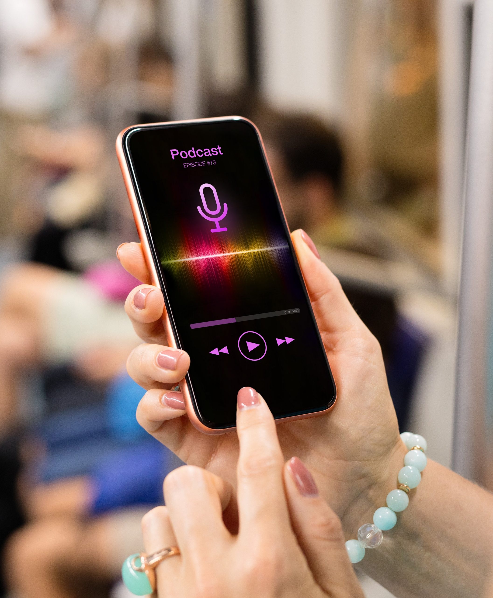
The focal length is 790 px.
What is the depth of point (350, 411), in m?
0.385
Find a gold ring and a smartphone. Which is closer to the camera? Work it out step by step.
Gold ring: at (153, 562), depth ≈ 32.9 cm
Smartphone: at (224, 269), depth ≈ 37.7 cm
Comparison: 32.9 < 37.7
Answer: gold ring
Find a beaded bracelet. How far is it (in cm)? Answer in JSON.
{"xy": [393, 499], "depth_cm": 38.4}
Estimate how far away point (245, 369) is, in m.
0.372
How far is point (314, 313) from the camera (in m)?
0.398
